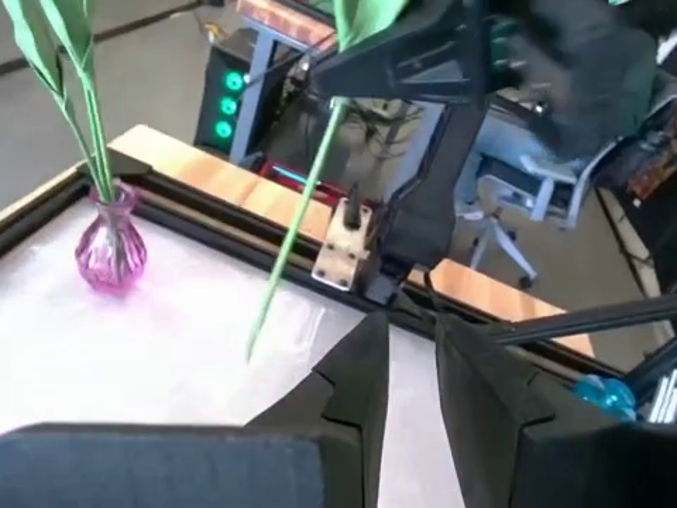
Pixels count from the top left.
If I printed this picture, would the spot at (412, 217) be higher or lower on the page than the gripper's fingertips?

Higher

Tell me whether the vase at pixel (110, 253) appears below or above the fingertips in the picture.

Above

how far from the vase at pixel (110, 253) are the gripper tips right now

Approximately 0.401 m

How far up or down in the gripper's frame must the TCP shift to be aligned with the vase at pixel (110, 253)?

0.083 m down

